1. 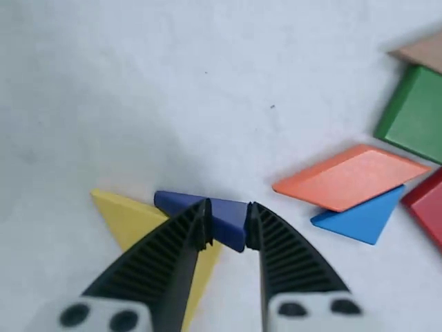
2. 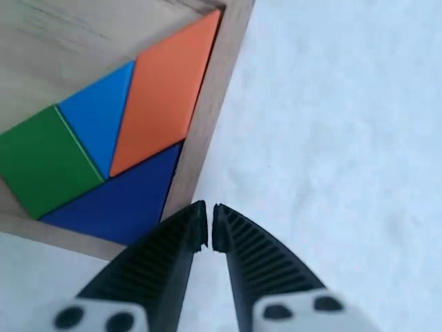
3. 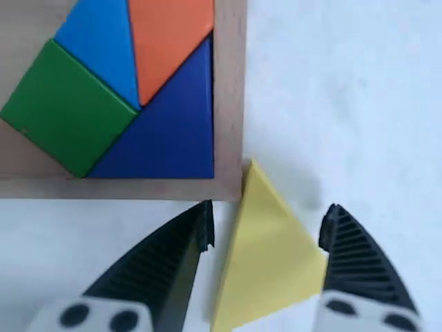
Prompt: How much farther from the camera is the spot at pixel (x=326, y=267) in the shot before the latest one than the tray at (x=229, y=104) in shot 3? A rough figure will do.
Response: 4 centimeters.

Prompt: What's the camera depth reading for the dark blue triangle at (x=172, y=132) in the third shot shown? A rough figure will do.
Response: 11 centimeters.

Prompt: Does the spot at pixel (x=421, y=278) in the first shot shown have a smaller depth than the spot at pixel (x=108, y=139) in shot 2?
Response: No.

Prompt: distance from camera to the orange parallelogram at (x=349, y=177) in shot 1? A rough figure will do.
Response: 16 centimeters.

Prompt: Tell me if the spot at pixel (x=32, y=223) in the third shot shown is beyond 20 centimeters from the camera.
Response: No.

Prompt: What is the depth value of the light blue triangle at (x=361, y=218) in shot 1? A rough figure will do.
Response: 17 centimeters.

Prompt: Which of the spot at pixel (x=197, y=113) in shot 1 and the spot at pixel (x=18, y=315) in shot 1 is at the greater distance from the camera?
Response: The spot at pixel (x=18, y=315) in shot 1.

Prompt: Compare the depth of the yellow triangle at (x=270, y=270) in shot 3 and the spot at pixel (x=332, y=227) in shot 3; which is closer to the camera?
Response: The spot at pixel (x=332, y=227) in shot 3.

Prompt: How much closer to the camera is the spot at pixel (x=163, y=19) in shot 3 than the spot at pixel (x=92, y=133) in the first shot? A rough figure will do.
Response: 6 centimeters.

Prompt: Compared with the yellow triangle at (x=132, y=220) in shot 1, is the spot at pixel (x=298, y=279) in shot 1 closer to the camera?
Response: Yes.

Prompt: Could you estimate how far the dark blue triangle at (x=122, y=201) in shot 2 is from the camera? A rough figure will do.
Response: 12 centimeters.

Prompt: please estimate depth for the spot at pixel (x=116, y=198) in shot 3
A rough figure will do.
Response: 12 centimeters.

